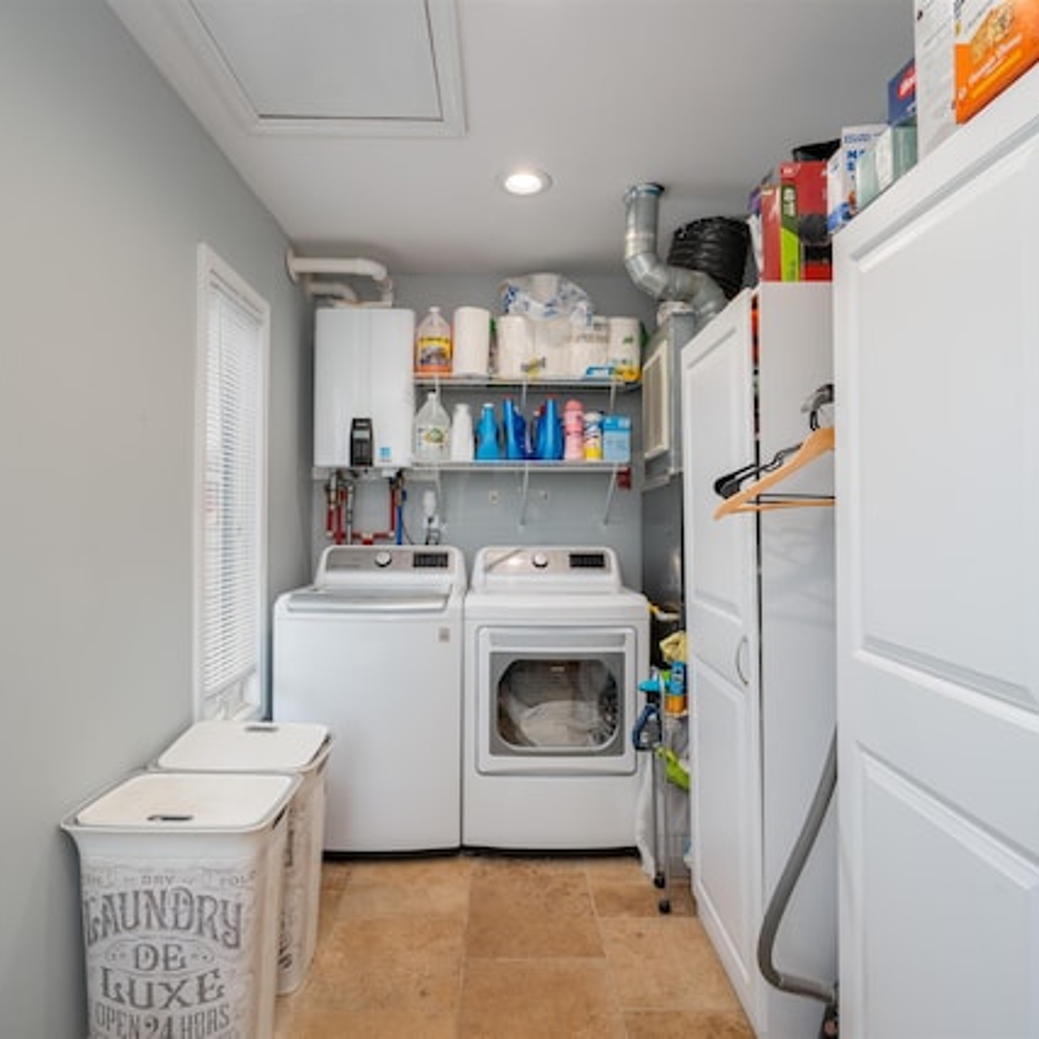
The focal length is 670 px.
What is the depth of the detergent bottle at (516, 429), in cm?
301.2
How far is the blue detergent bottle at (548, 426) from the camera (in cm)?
301.2
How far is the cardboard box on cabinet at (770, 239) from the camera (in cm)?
159.5
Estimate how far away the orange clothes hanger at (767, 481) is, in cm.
139.4
